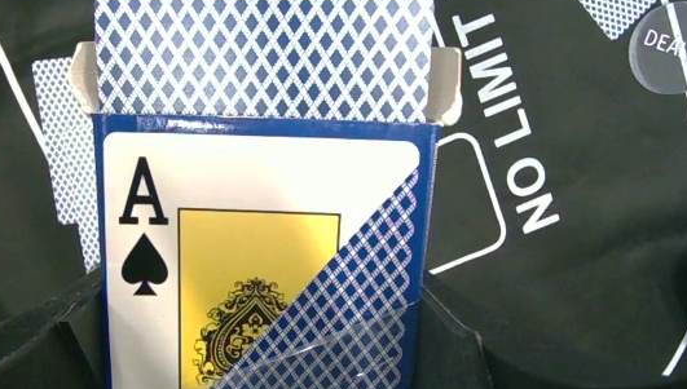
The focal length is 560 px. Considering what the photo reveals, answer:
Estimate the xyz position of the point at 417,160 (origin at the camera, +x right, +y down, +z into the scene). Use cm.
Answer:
(1.3, -0.6, 10.8)

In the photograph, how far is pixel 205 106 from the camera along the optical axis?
0.102 m

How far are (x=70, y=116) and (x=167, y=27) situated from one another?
212 mm

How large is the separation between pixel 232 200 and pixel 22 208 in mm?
232

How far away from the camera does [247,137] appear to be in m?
0.104

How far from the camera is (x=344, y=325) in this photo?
112 millimetres

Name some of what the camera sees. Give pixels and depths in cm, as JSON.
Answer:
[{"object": "open card box", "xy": [263, 265], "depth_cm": 10.9}, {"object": "deck", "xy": [263, 52], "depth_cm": 10.2}]

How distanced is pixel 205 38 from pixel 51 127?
0.720 feet

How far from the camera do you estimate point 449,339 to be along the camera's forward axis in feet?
0.333

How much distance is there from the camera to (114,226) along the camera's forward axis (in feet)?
0.339

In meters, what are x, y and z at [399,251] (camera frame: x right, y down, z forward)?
(0.010, 0.011, 0.111)

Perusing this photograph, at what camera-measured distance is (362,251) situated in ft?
0.361

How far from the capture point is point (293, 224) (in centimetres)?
10.8

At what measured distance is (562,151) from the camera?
13.24 inches

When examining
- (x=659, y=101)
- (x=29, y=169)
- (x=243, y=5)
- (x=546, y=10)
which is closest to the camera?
(x=243, y=5)

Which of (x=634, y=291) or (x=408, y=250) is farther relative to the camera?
(x=634, y=291)

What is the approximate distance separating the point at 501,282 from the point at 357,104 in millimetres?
262

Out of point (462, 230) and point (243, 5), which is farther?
point (462, 230)
